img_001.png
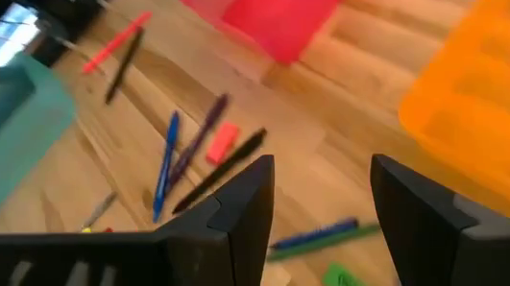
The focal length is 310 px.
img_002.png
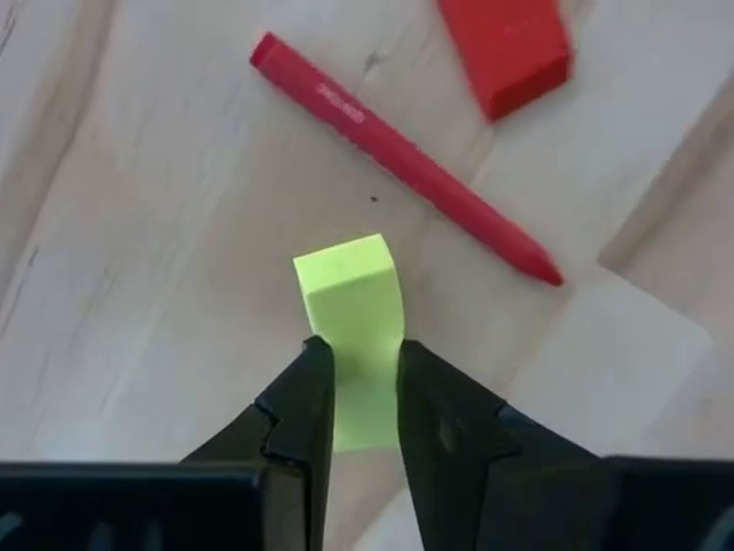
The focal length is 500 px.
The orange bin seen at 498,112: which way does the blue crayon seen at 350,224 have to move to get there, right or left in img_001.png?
right
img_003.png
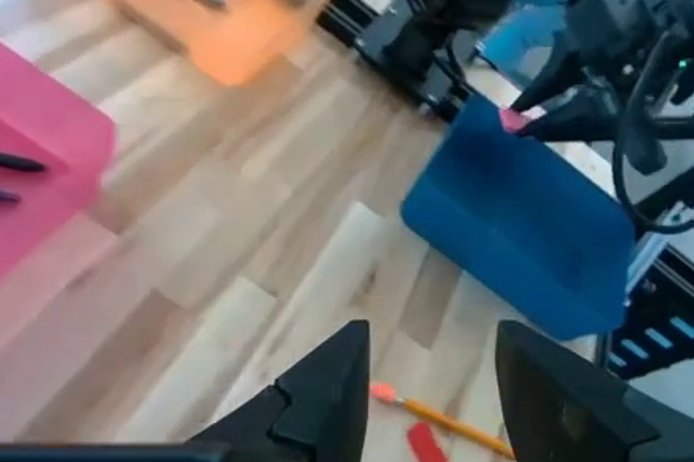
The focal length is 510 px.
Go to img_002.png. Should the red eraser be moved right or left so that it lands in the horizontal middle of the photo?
left
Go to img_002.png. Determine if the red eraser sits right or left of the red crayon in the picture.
right
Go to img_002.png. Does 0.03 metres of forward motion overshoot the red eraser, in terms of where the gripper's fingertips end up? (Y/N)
Y.
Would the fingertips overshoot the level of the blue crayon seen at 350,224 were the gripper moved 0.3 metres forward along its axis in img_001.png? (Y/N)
Y.
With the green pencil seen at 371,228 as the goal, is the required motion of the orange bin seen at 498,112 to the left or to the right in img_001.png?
left
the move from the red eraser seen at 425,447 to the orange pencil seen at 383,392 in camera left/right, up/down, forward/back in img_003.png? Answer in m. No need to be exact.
left 0.03, up 0.04, forward 0.00
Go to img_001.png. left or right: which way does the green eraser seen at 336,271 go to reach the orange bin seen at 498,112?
right
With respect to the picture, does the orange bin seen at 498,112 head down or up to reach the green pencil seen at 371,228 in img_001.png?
down
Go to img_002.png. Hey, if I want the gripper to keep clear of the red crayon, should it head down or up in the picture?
down
